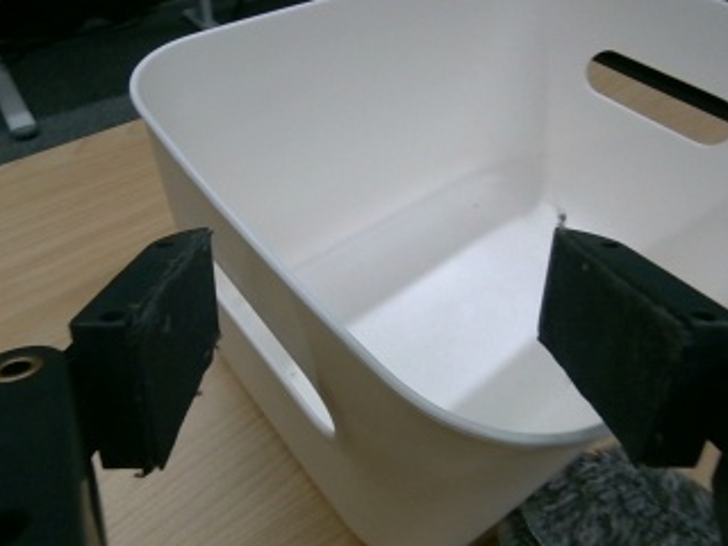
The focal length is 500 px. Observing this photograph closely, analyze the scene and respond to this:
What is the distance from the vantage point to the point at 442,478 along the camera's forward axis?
0.103 metres

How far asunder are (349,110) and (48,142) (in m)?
1.536

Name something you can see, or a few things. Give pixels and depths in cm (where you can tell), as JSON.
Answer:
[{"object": "bin", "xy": [456, 171], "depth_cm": 35.7}, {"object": "grey cloth", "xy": [601, 503]}]

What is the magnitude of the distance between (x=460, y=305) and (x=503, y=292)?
0.101 ft

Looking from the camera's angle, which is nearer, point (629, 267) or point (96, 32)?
point (629, 267)

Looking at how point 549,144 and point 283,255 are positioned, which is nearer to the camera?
point 283,255

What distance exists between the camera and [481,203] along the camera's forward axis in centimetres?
34.9

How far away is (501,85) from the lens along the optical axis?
0.336 m

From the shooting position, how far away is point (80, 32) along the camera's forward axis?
6.214 ft

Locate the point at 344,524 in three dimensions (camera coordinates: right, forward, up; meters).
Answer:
(-0.008, 0.211, -0.108)

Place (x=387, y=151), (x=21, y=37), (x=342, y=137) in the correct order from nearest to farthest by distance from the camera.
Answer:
(x=342, y=137) → (x=387, y=151) → (x=21, y=37)

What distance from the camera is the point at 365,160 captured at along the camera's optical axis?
0.303 meters

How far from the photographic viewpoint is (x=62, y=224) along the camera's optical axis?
313 mm

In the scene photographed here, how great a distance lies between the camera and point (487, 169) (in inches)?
14.31

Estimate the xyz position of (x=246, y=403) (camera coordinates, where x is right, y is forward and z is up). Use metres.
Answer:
(-0.058, 0.243, -0.065)

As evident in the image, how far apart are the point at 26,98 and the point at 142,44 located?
1.647ft

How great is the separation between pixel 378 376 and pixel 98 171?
1.100 ft

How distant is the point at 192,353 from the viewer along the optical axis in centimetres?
8.9
